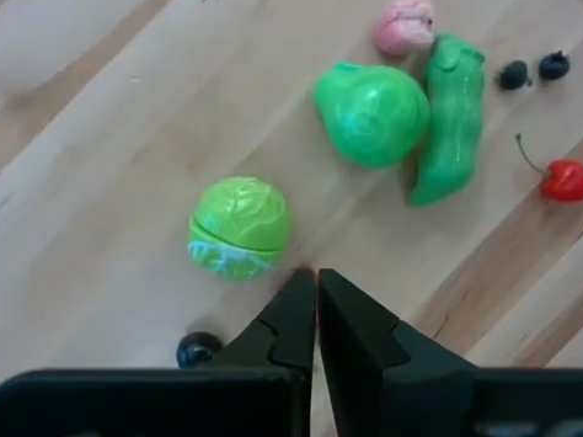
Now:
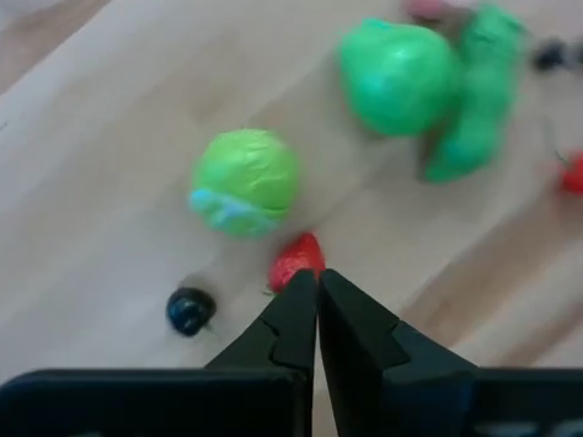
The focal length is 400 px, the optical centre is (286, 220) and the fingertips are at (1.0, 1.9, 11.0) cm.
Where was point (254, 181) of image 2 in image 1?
[248, 227]
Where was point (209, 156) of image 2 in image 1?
[202, 208]
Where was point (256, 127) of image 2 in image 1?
[244, 175]
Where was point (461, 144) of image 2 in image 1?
[441, 168]
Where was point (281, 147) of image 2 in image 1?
[269, 191]
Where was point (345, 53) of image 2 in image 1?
[319, 97]
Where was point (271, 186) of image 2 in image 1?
[264, 230]
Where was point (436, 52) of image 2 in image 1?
[402, 87]
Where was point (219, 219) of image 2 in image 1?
[217, 266]
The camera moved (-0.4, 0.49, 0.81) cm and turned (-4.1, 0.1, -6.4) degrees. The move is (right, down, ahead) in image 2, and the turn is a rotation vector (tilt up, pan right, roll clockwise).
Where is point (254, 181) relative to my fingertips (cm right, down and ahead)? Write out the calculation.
Match in image 1: (248, 227)
Lens distortion: small
With the camera's turn undone = (248, 227) rotated by (4.1, -0.1, 6.4) degrees = (248, 194)
Disparity in y = 194 − 181 = 13 px
Pixels from centre = 194 − 220 = -26 px
Depth = (focal length × move down − pixels from centre × move ahead) ÷ disparity = (400 × 0.49 − (-26) × 0.81) ÷ 13 = (196 − (-21.06)) ÷ 13 = 217.06 ÷ 13 = 16.7 cm
Right of the camera = (x − centre x) × depth ÷ focal length = (254 − 286) × 16.7 ÷ 400 = -1.3 cm
Down from the camera = (y − centre y) × depth ÷ focal length = (181 − 220) × 16.7 ÷ 400 = -1.6 cm
Offset = (right, down, depth) − fingertips = (-1.3, -1.6, 16.7) − (1.0, 1.9, 11.0) = (-2.3, -3.5, 5.7) cm
Between the fingers? no
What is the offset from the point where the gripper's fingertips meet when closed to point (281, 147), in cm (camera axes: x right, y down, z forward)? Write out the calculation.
Match in image 1: (269, 191)
Lens distortion: small
With the camera's turn undone = (269, 191) rotated by (4.1, -0.1, 6.4) degrees = (273, 160)
Disparity in y = 160 − 147 = 13 px
Pixels from centre = 160 − 220 = -60 px
Depth = (focal length × move down − pixels from centre × move ahead) ÷ disparity = (400 × 0.49 − (-60) × 0.81) ÷ 13 = (196 − (-48.6)) ÷ 13 = 244.6 ÷ 13 = 18.8 cm
Right of the camera = (x − centre x) × depth ÷ focal length = (281 − 286) × 18.8 ÷ 400 = -0.2 cm
Down from the camera = (y − centre y) × depth ÷ focal length = (147 − 220) × 18.8 ÷ 400 = -3.4 cm
Offset = (right, down, depth) − fingertips = (-0.2, -3.4, 18.8) − (1.0, 1.9, 11.0) = (-1.2, -5.3, 7.8) cm
Between the fingers? no
